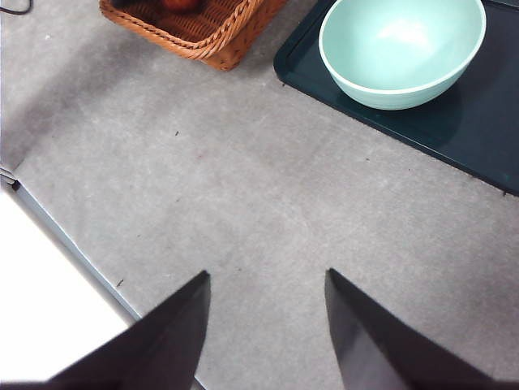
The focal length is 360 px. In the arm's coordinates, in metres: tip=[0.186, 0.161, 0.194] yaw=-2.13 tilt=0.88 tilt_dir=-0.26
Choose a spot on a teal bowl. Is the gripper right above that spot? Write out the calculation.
Teal bowl: pixel (401, 48)
Where the gripper would land: (343, 331)
Gap right in the picture: about 0.075 m
Gap up in the picture: about 0.239 m
Picture right, in the arm's axes = (cos(yaw), sin(yaw)) = (cos(-2.13), sin(-2.13)) = (-0.531, -0.848)
Picture up, in the arm's axes = (-sin(yaw), cos(yaw)) = (0.848, -0.531)
Move = gap right * picture right + gap up * picture up = 0.075 * (-0.531, -0.848) + 0.239 * (0.848, -0.531) = (0.163, -0.191) m
Goal = tip + move = (0.186, 0.161) + (0.163, -0.191) = (0.349, -0.030) m
Length of the move = sqrt(0.163^2 + (-0.191)^2) = 0.251 m
Lined up (within 0.02 m)? 0.251 >= 0.02, so no
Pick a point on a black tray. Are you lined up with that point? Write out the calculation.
Black tray: pixel (487, 138)
Where the gripper would land: (343, 331)
Gap right in the picture: about 0.124 m
Gap up in the picture: about 0.138 m
Picture right, in the arm's axes = (cos(yaw), sin(yaw)) = (cos(-2.13), sin(-2.13)) = (-0.531, -0.848)
Picture up, in the arm's axes = (-sin(yaw), cos(yaw)) = (0.848, -0.531)
Move = gap right * picture right + gap up * picture up = 0.124 * (-0.531, -0.848) + 0.138 * (0.848, -0.531) = (0.051, -0.178) m
Goal = tip + move = (0.186, 0.161) + (0.051, -0.178) = (0.237, -0.017) m
Length of the move = sqrt(0.051^2 + (-0.178)^2) = 0.185 m
Lined up (within 0.02 m)? 0.185 >= 0.02, so no
